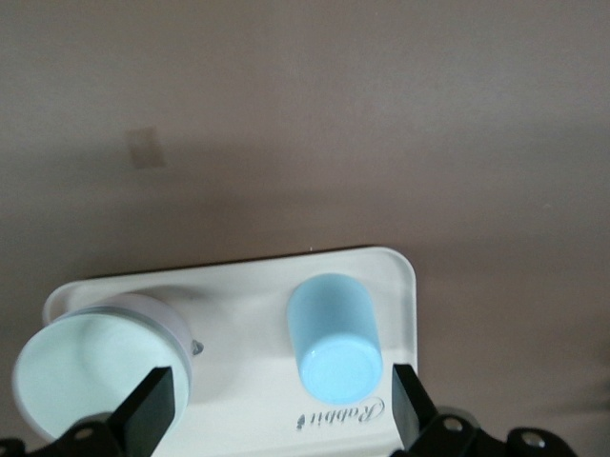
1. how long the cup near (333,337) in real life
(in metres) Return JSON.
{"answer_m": 0.104}
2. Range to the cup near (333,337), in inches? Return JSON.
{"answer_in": 9.8}
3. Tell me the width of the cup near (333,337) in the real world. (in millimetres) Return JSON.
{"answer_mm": 61}
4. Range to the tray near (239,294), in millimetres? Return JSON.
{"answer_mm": 321}
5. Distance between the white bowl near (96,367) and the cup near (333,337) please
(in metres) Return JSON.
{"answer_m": 0.205}
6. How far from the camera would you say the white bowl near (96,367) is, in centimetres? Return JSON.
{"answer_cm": 30.5}
